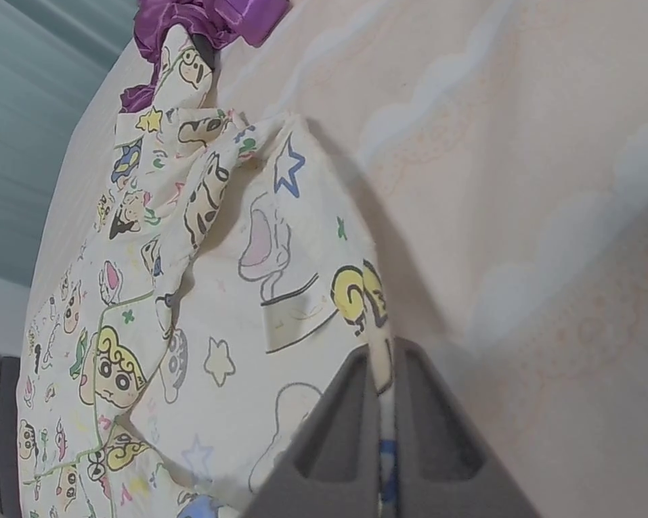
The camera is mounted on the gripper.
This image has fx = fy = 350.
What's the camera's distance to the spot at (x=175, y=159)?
Around 222 millimetres.
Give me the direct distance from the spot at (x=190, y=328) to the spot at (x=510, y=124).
I'd say 167 millimetres.
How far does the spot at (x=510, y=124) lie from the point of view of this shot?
I'd say 89 millimetres.
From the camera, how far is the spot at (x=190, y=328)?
Around 176 millimetres.
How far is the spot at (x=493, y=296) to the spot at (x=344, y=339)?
Estimated: 46 millimetres.
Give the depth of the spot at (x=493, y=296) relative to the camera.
That's 84 millimetres.
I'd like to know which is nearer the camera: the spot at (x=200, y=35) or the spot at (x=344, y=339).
Closer: the spot at (x=344, y=339)
